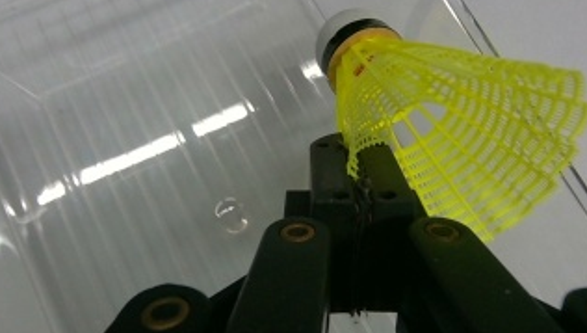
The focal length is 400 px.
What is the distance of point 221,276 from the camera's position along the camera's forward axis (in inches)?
6.35

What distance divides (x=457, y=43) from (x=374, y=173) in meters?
0.121

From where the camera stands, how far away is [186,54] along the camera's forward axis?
0.176m

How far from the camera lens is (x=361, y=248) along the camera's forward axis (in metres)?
0.083

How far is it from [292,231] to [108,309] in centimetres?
11.4

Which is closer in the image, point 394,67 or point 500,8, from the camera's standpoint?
point 394,67

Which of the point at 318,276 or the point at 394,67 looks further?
the point at 394,67

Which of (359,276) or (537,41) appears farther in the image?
(537,41)

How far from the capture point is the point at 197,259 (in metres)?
0.162

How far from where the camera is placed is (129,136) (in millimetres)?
169

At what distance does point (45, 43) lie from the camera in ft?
0.572

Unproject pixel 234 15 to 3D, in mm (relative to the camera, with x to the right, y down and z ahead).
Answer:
(-26, -68, 181)

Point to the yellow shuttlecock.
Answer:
(461, 131)

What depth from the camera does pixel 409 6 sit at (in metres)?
0.186

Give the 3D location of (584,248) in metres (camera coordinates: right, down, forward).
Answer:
(0.125, 0.035, 0.169)

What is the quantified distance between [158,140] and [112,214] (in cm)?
3.5

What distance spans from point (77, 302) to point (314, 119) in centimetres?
11.8

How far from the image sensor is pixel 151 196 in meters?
0.165
